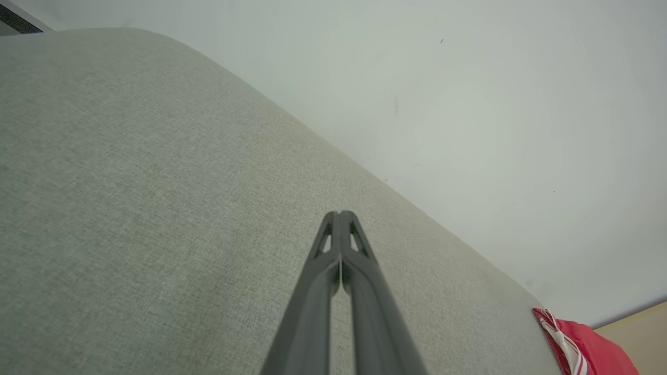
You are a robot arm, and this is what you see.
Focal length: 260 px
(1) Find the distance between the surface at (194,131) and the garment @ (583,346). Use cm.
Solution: about 59.5 cm
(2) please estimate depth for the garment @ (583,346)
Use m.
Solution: about 0.358 m
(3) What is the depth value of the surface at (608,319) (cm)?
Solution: about 82.5 cm
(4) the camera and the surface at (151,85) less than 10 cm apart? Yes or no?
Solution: no
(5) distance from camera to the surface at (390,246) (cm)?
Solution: about 26.5 cm
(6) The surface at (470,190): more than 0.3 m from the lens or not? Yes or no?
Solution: yes
